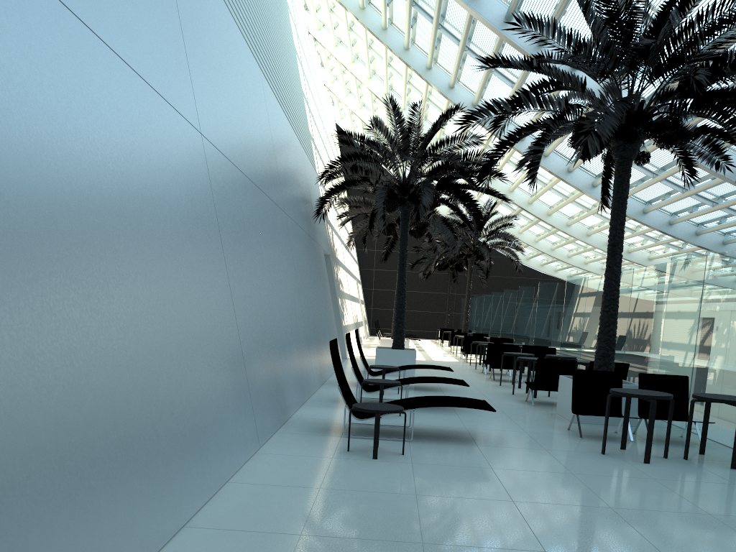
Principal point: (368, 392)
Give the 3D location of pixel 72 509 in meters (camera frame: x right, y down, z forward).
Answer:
(-1.39, 0.55, 2.94)

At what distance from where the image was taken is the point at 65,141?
3.43 m

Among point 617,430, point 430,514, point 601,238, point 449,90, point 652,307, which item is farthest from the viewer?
point 601,238

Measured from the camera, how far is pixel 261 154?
980 cm

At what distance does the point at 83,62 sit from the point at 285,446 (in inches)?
162

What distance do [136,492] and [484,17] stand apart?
15038 mm

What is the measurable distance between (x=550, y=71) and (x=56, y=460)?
9.11 m

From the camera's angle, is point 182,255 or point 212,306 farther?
point 212,306

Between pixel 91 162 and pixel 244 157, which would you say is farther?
pixel 244 157

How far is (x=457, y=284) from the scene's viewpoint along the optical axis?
39862 millimetres

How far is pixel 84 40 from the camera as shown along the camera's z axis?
3894 mm

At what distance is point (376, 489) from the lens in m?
5.44

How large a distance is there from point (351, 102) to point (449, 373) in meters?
21.4

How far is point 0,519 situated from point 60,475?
0.47m

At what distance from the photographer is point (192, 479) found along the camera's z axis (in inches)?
179

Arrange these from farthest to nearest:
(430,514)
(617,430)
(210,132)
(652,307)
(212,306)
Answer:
(652,307) → (617,430) → (210,132) → (212,306) → (430,514)

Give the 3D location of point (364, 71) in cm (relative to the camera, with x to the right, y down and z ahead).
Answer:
(-14, -1355, 2643)

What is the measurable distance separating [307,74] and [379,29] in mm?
2966

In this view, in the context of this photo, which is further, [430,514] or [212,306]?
[212,306]

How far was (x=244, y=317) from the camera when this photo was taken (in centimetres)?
693

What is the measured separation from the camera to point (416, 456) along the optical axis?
6.80 meters

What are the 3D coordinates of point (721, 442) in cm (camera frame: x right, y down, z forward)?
(485, 68, 858)

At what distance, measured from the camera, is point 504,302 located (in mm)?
23444
